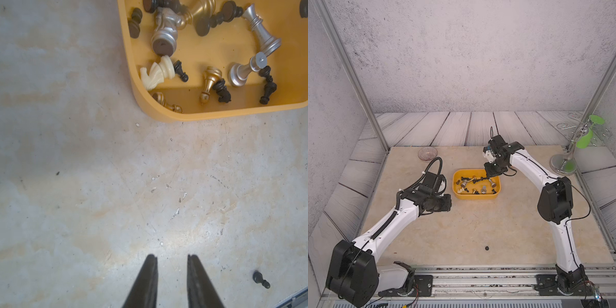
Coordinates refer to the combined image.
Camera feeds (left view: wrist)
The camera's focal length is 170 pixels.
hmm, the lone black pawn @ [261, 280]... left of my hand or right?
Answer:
right
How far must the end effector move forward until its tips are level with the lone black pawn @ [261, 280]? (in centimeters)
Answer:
about 9.4 centimeters
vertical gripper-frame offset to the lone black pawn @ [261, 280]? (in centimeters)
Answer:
18.0 centimeters down
